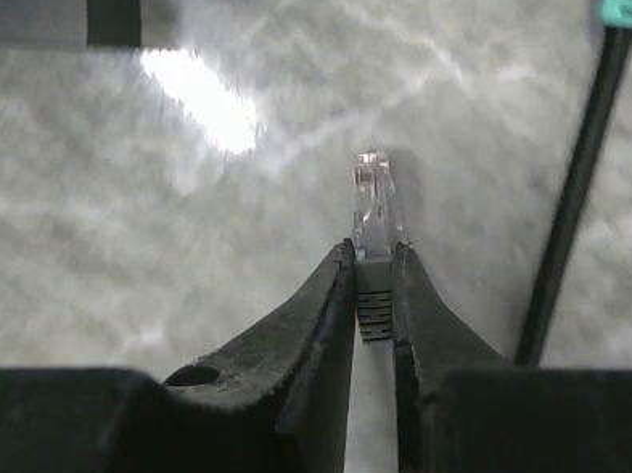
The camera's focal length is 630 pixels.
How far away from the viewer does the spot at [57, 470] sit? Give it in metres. 0.034 metres from the camera.
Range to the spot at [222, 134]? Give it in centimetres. Approximately 15.3 centimetres.
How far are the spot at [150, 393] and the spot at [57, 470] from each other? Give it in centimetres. Estimated: 0.5 centimetres.
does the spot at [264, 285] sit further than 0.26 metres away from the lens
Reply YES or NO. NO
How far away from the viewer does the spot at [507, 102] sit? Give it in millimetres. 141 millimetres from the camera.
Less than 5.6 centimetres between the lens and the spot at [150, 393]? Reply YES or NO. YES
